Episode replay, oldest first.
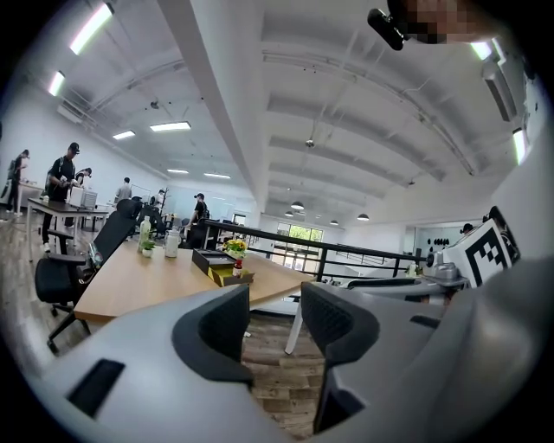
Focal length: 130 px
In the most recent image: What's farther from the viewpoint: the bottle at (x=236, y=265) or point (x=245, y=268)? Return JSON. {"result": "point (x=245, y=268)"}
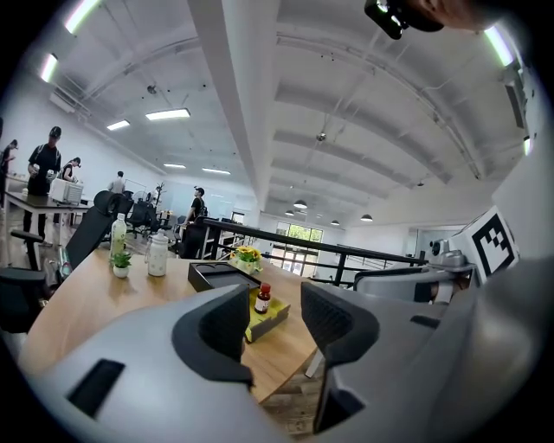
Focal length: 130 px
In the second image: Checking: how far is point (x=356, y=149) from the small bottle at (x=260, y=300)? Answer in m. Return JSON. {"result_m": 4.21}
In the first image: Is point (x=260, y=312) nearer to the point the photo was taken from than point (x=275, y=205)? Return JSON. {"result": true}
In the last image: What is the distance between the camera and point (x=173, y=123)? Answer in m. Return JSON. {"result_m": 2.73}
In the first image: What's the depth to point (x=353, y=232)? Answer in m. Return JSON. {"result_m": 6.24}
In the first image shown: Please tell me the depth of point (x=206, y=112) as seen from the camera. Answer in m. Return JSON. {"result_m": 2.43}
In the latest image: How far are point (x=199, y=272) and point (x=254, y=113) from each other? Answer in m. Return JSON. {"result_m": 1.98}
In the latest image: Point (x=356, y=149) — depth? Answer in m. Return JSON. {"result_m": 3.10}
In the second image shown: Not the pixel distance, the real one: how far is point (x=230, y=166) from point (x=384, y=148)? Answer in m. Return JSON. {"result_m": 5.31}
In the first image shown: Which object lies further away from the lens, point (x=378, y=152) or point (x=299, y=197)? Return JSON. {"result": "point (x=299, y=197)"}
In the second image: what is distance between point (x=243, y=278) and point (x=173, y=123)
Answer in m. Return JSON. {"result_m": 4.86}
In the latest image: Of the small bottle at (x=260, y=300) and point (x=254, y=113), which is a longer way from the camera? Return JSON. {"result": "point (x=254, y=113)"}
